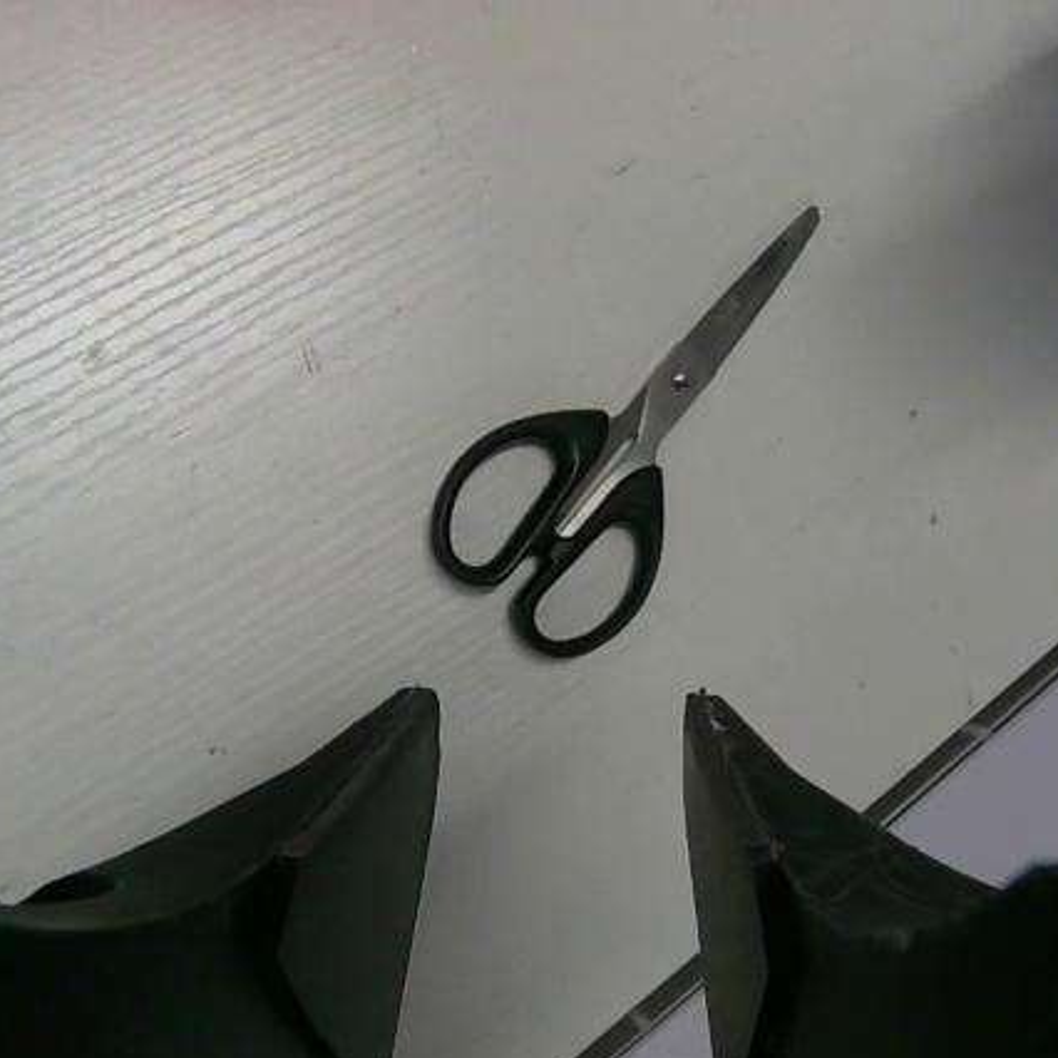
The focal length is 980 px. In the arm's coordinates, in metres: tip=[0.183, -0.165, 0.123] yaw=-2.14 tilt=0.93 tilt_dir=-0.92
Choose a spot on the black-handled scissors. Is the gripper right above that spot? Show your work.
Black-handled scissors: pixel (607, 473)
Going straight down, the gripper lands at: (393, 657)
Offset right in the picture ≈ 0.059 m
Offset up in the picture ≈ 0.050 m
Picture right, in the arm's axes = (cos(yaw), sin(yaw)) = (cos(-2.14), sin(-2.14)) = (-0.539, -0.842)
Picture up, in the arm's axes = (-sin(yaw), cos(yaw)) = (0.842, -0.539)
Move = offset right × picture right + offset up × picture up = 0.059 × (-0.539, -0.842) + 0.050 × (0.842, -0.539) = (0.010, -0.077) m
New position = tip + move = (0.183, -0.165) + (0.010, -0.077) = (0.193, -0.242) m
Length of the move = √(0.010² + (-0.077)²) = 0.078 m
Lined up (within 0.02 m)? 0.078 ≥ 0.02, so no
